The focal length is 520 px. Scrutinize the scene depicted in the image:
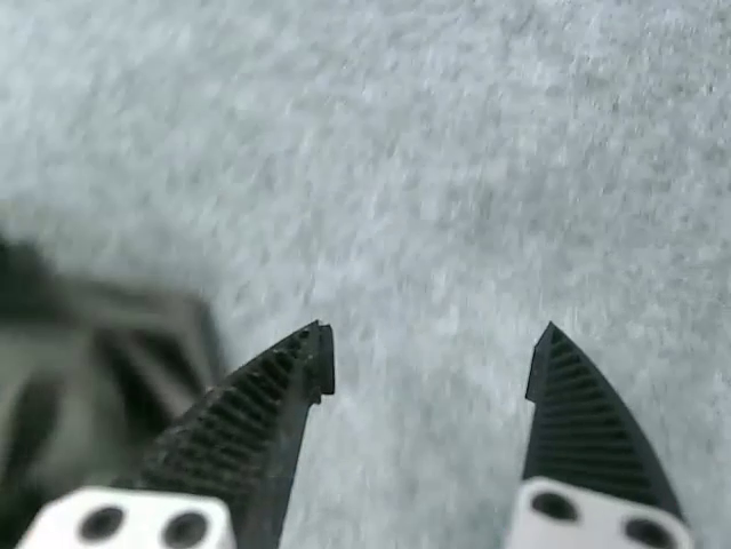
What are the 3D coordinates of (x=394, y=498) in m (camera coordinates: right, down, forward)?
(0.014, 0.091, 0.205)

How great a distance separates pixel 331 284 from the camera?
193 millimetres

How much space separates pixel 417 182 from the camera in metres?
0.187

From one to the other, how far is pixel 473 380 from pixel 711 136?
124mm

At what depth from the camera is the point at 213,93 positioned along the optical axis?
181 millimetres

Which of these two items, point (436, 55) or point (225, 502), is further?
point (436, 55)

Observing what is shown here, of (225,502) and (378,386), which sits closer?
(225,502)

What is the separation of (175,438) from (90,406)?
0.417ft

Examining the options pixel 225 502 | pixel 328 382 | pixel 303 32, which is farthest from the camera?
pixel 303 32

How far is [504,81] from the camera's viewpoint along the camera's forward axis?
0.599 ft

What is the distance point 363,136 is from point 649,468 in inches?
5.34

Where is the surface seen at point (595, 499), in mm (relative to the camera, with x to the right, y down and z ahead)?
(34, 33, 75)

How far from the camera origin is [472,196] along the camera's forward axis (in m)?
0.189

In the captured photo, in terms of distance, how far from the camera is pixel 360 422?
20.1 cm

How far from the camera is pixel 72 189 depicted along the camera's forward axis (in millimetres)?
188

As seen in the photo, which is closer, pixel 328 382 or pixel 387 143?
pixel 328 382

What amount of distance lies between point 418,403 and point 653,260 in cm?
10.3

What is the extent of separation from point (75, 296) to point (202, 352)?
0.051m

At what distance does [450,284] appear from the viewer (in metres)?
0.194

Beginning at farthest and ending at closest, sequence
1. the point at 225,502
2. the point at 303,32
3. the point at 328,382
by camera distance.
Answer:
1. the point at 303,32
2. the point at 328,382
3. the point at 225,502

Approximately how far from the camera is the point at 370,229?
190mm

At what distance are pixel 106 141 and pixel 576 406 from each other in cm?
17.2

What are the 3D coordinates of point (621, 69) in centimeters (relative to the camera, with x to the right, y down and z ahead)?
(9.3, -7.0, 18.3)
